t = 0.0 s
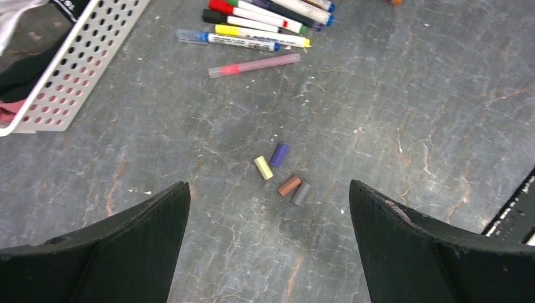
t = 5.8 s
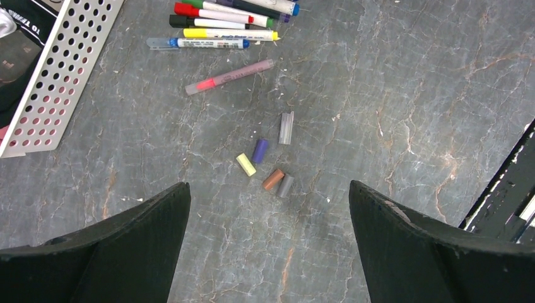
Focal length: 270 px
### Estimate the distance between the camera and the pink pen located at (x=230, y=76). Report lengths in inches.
about 13.8 inches

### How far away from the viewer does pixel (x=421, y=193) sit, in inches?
about 13.8 inches

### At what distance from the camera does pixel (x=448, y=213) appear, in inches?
about 13.8 inches

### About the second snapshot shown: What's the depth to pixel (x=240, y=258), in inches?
about 14.6 inches

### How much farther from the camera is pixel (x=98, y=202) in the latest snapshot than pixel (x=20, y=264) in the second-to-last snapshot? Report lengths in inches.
13.0 inches

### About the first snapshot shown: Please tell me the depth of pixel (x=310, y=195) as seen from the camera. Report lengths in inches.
about 14.0 inches

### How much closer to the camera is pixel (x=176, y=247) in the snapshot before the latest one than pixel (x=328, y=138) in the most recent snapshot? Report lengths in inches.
9.0 inches

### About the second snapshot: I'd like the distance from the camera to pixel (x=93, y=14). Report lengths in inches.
about 12.8 inches

